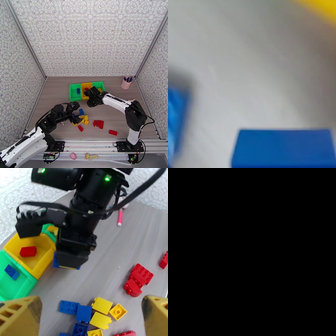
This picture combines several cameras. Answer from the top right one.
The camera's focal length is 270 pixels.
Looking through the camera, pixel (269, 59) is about 0.174 m away.
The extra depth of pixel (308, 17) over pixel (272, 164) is 0.097 m.
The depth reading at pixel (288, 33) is 0.171 m.
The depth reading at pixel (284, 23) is 0.171 m.
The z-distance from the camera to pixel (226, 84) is 0.180 m.
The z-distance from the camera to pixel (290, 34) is 0.170 m.
